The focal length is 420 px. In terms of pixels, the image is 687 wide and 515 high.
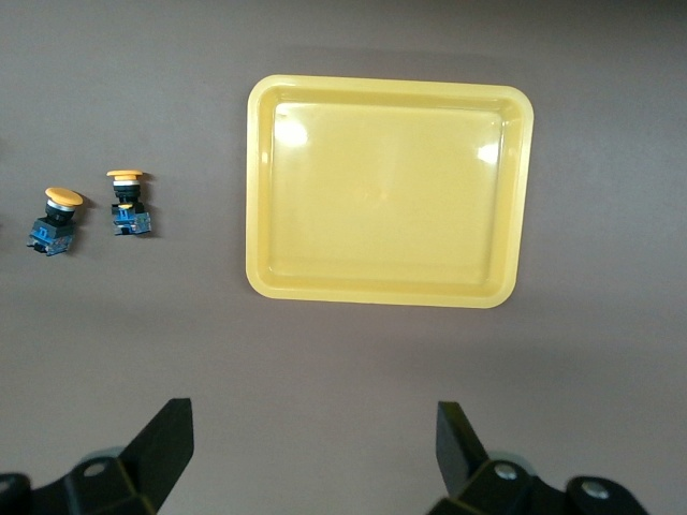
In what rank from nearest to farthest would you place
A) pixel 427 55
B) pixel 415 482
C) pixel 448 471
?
pixel 448 471 → pixel 427 55 → pixel 415 482

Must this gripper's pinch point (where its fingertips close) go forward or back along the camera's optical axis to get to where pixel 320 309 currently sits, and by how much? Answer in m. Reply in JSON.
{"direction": "forward", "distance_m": 0.383}

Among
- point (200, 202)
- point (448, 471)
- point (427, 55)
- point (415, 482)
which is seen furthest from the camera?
point (415, 482)

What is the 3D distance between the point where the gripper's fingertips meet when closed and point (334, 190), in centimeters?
38.7

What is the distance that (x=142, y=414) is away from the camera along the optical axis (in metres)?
0.575

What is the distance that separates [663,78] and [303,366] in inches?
22.60

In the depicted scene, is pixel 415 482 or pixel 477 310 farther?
pixel 415 482

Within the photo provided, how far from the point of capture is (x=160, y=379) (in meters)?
0.566

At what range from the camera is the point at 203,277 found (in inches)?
21.42

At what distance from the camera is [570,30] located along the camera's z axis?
49.0cm

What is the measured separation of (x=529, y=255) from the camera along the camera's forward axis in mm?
532

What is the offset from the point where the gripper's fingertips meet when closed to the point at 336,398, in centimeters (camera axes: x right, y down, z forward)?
(-0.3, 13.1, 40.2)

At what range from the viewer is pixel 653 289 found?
1.760 ft

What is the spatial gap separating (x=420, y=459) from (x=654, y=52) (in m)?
0.597

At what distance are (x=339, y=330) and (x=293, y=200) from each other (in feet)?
0.595

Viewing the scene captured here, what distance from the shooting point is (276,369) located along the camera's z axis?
0.561 meters

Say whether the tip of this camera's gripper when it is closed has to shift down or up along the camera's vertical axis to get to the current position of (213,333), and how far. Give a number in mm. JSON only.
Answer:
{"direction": "down", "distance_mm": 39}

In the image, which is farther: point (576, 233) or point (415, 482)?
point (415, 482)

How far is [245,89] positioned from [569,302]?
0.494 metres

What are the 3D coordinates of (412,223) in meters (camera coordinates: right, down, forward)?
(0.084, -0.045, 0.528)

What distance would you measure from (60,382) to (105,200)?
265mm

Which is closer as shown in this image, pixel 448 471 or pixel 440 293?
pixel 448 471

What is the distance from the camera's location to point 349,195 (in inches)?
20.58

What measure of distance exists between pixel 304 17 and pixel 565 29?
0.311 meters

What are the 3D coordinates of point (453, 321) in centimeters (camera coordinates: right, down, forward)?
(14.1, 8.2, 54.7)

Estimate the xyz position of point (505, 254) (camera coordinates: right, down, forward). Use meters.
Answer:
(0.197, -0.005, 0.516)

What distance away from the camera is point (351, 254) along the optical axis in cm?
53.4
